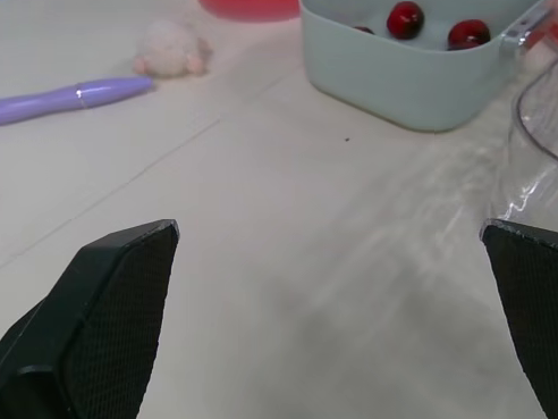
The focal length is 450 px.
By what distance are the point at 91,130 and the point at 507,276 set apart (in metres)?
0.311

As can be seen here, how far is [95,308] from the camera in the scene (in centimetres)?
6.4

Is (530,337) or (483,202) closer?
(530,337)

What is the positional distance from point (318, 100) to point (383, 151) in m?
0.073

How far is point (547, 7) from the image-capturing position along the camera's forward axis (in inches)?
10.83

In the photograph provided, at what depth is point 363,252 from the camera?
0.234m

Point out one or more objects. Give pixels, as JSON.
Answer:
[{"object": "colander", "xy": [425, 86]}]

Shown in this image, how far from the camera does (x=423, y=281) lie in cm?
21.9

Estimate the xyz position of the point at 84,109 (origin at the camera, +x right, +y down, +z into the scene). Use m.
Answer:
(-0.152, -0.078, 0.348)

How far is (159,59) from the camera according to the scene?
14.09 inches

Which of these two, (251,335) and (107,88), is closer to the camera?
(251,335)

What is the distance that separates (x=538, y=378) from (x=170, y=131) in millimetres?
284

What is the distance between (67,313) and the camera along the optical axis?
0.203 feet

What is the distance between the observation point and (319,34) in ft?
0.987

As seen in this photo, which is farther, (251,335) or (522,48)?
(522,48)

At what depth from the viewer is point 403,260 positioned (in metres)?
0.228

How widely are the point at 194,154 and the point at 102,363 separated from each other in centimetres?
24.3

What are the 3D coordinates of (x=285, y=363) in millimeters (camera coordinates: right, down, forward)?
(3, 67, 195)
